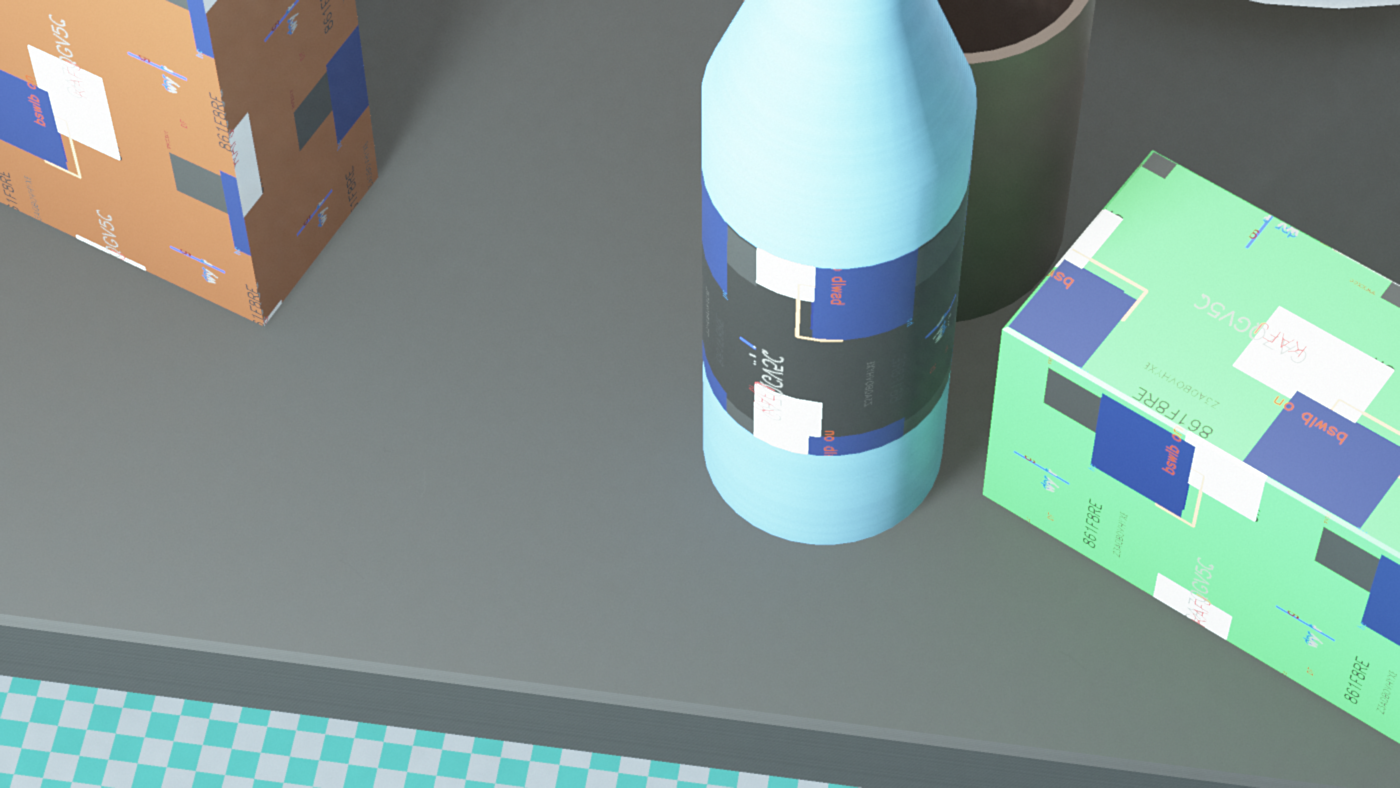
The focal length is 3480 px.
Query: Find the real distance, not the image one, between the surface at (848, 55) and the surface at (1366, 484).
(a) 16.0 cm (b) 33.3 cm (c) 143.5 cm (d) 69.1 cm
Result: (a) 16.0 cm
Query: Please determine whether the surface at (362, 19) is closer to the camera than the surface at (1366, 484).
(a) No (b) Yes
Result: (a) No
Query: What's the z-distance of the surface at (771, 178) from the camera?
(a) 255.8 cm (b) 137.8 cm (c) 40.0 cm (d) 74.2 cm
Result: (d) 74.2 cm
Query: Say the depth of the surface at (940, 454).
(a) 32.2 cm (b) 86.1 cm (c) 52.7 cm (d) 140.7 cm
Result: (b) 86.1 cm
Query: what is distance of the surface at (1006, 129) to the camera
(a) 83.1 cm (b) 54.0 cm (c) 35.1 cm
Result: (a) 83.1 cm
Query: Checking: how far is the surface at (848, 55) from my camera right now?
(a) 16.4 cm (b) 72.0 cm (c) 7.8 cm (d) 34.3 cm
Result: (b) 72.0 cm
